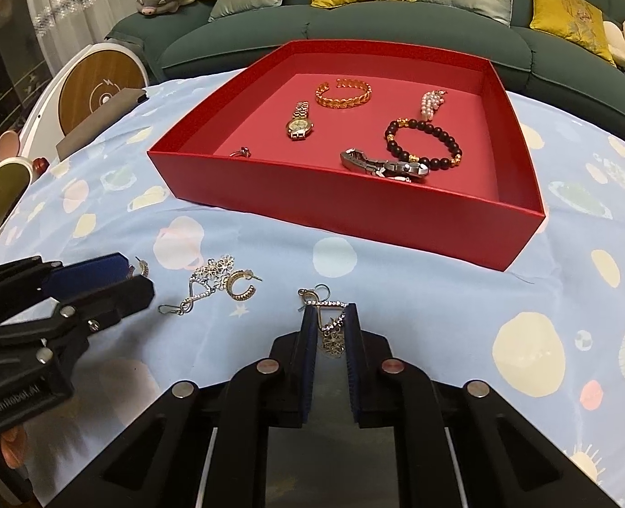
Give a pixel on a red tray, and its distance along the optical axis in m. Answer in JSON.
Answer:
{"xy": [375, 213], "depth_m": 0.131}

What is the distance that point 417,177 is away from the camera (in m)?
0.168

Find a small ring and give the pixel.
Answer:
[242, 153]

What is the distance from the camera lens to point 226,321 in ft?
0.462

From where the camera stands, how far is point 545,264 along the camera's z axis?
12.5 centimetres

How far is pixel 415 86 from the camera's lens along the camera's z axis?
25.4 centimetres

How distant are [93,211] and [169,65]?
3.468ft

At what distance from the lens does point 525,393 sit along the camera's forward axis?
0.302 ft

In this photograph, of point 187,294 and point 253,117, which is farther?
point 253,117

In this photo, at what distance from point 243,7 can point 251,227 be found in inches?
51.87

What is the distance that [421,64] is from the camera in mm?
237

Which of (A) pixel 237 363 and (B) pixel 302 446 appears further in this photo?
(A) pixel 237 363

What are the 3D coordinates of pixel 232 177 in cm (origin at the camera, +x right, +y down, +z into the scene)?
(-4.6, -4.2, 14.9)

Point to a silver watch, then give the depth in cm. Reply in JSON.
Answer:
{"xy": [386, 166], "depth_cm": 16.5}

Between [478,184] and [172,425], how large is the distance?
0.207m

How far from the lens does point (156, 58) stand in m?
0.868

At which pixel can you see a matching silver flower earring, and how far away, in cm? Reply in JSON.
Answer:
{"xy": [332, 331], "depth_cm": 13.0}

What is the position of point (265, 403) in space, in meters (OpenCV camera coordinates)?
(-0.013, 0.041, 0.069)

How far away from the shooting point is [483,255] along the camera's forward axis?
0.407 feet

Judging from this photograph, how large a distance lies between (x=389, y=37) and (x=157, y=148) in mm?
755

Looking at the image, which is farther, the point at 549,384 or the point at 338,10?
the point at 338,10
